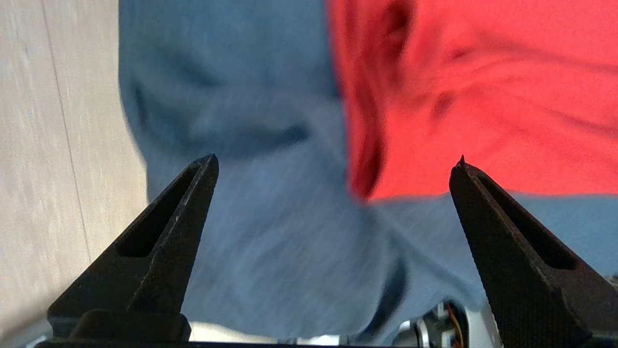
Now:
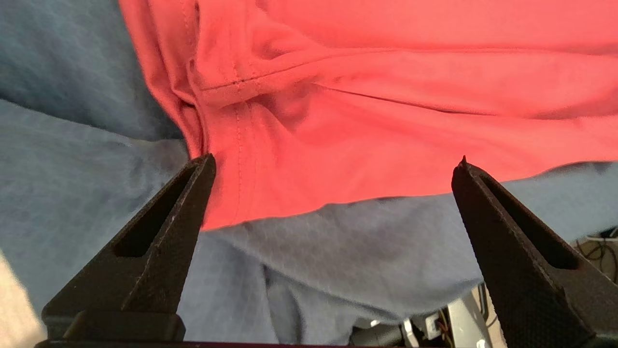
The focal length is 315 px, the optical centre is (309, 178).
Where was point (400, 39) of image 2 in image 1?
[542, 49]
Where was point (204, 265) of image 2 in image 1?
[342, 221]
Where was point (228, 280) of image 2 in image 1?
[358, 238]
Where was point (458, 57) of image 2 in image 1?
[586, 72]
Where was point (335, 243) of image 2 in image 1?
[450, 222]
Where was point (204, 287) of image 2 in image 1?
[336, 241]
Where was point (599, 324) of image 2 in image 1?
on the gripper
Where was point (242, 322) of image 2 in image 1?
[358, 279]
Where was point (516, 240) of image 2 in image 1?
on the gripper
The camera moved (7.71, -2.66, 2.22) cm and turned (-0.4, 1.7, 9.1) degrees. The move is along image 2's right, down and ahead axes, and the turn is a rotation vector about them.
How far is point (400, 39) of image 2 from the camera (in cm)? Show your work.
In image 1: (542, 49)
Lens distortion: small
Corrected for the turn = (542, 49) rotated by (0.4, -1.7, -9.1) degrees = (506, 15)
Shift in x = 506 − 400 = 106 px
Pixels from centre = 506 − 309 = 197 px
Depth = (focal length × move right − pixels from centre × move ahead) ÷ shift = (315 × 7.71 − 197 × 2.22) ÷ 106 = (2428.65 − 437.34) ÷ 106 = 1991.31 ÷ 106 = 18.8 cm
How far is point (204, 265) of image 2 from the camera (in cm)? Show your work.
In image 1: (342, 221)
Lens distortion: small
Corrected for the turn = (342, 221) rotated by (0.4, -1.7, -9.1) degrees = (339, 214)
Shift in x = 339 − 204 = 135 px
Pixels from centre = 339 − 309 = 30 px
Depth = (focal length × move right − pixels from centre × move ahead) ÷ shift = (315 × 7.71 − 30 × 2.22) ÷ 135 = (2428.65 − 66.6) ÷ 135 = 2362.05 ÷ 135 = 17.5 cm
